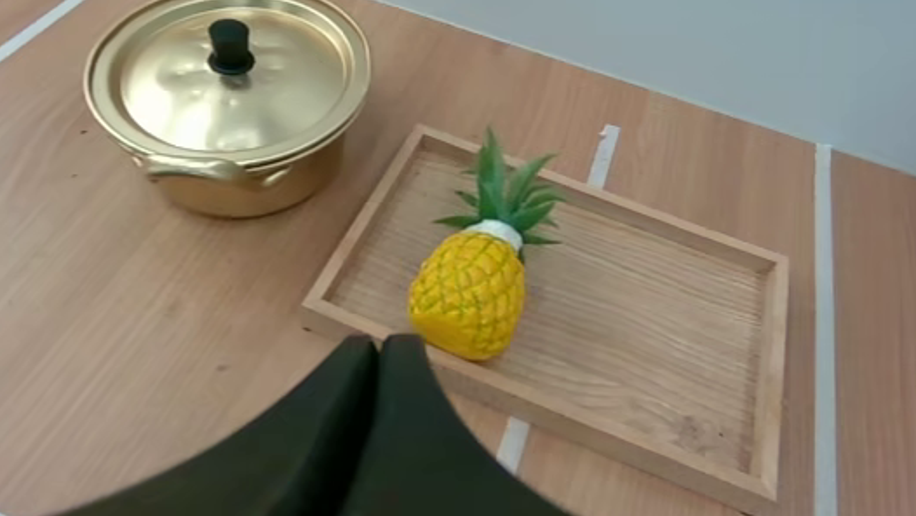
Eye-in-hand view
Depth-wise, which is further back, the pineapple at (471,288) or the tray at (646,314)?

The tray is more distant.

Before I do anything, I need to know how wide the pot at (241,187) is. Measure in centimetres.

Around 16.6 centimetres, I'd say.

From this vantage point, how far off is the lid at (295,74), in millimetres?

Its depth is about 417 millimetres.

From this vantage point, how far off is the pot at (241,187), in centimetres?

Estimated at 37.1 centimetres.

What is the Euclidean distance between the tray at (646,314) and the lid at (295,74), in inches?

approx 10.2 inches

